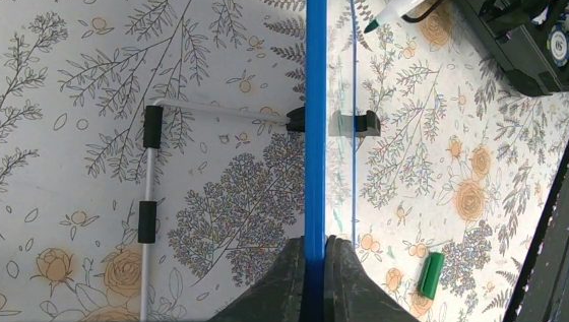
Operator: Depth comparison between the surface at 340,205 and the surface at 557,1: which is farther?
Robot: The surface at 557,1
Operator: What is the direct line distance between the surface at 81,80 and the surface at 557,1? I need it in cm.
Robot: 41.7 centimetres
Operator: What's the depth to the surface at 447,305? I need it in cm.
Robot: 39.0 centimetres
Operator: From the camera, how far is the surface at 383,76? I need it in cm.
Robot: 37.3 centimetres
Operator: Pick the nearer of the surface at 269,211 and the surface at 81,80.
Robot: The surface at 81,80
